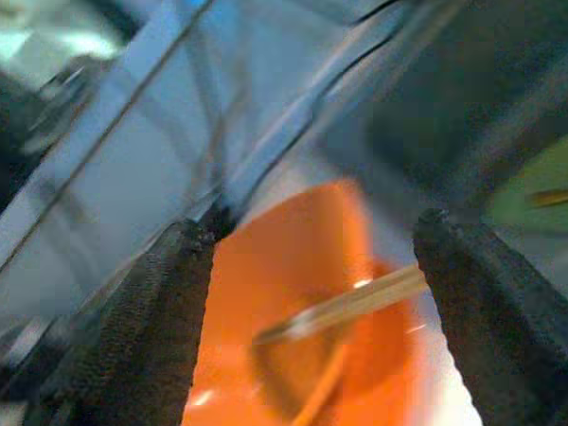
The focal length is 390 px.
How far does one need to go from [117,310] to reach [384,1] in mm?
537

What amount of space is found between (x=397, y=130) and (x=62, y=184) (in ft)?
1.39

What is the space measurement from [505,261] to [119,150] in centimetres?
50.3

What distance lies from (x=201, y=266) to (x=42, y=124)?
43.4 cm

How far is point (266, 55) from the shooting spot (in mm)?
491

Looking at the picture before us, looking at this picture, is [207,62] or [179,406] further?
[207,62]

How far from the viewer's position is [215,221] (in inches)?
20.44

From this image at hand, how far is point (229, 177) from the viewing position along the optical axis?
545 millimetres

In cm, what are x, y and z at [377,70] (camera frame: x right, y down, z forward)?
(11.5, -17.6, 46.6)

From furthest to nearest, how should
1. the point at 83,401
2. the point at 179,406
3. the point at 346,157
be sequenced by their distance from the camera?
the point at 346,157, the point at 179,406, the point at 83,401

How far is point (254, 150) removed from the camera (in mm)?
539

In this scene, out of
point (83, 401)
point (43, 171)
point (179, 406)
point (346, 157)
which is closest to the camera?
point (83, 401)

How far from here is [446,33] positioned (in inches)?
17.10

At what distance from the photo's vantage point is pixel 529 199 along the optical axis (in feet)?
1.30

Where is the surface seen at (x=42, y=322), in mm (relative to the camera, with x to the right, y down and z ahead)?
(-336, 152, 524)

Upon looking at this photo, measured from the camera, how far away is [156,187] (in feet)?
1.72

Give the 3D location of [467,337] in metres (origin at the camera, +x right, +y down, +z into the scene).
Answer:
(0.038, 0.026, 0.077)

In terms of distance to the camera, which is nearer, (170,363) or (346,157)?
(170,363)

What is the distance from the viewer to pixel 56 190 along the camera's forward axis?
48.8cm

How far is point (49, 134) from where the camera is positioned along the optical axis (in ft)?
1.43

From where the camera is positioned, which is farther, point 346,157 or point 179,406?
point 346,157

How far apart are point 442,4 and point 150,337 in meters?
0.51

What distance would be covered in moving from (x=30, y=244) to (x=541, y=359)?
610 millimetres
